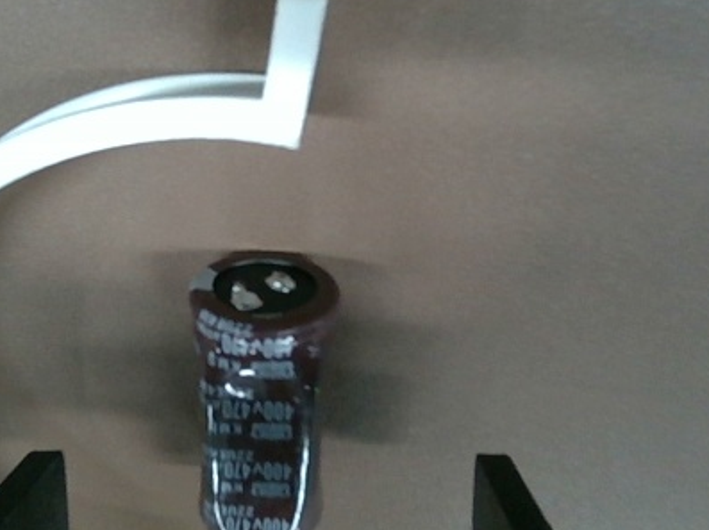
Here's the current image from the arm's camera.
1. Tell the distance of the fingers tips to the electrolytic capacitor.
4.1cm.
